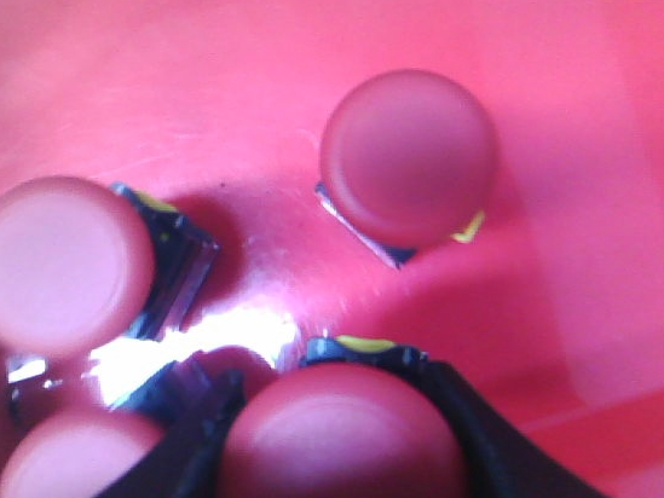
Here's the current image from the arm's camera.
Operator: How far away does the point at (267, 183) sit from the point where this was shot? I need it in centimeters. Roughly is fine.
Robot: ~20 centimeters.
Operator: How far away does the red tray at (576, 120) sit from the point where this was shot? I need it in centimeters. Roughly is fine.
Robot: ~20 centimeters.
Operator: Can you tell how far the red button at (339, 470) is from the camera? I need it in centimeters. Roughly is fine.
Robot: ~8 centimeters.
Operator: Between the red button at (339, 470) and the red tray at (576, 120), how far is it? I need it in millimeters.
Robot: ~162 millimeters.
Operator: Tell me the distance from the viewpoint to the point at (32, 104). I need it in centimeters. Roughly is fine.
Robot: ~20 centimeters.
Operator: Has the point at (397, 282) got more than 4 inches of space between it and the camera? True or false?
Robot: True.
